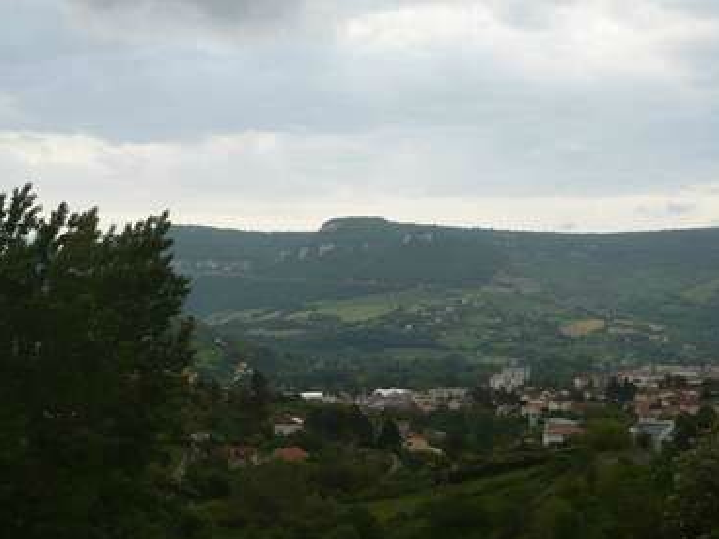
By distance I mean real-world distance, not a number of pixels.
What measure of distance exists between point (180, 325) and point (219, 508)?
33.5m

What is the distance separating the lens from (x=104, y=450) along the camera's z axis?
60.4ft

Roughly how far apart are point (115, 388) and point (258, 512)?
34.3m

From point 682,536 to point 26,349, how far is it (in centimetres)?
2167

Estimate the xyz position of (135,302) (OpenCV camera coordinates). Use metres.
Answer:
(-4.46, 0.66, 20.91)

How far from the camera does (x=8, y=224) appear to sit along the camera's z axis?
1915 cm

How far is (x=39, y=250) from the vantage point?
19079 mm

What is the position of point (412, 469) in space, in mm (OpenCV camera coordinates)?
(3624, 13860, 72431)

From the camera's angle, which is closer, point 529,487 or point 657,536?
point 657,536

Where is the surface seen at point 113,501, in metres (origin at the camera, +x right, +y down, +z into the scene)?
(-4.42, 4.17, 18.75)

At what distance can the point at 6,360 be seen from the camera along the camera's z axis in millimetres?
17659

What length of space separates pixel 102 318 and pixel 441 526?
31.0 meters

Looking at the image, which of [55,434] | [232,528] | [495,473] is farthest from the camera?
[495,473]

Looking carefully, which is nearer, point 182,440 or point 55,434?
point 55,434

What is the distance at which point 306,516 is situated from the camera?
51684 mm

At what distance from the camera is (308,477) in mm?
63575

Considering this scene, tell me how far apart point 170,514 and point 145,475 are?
3.90 ft

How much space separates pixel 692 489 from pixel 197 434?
171 feet

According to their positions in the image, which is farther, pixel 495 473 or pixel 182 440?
pixel 495 473

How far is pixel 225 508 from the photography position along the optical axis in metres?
53.0

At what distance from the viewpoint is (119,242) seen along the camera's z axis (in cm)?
2148

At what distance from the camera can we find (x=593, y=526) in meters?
35.5

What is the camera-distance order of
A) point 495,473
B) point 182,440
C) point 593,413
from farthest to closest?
point 593,413, point 495,473, point 182,440
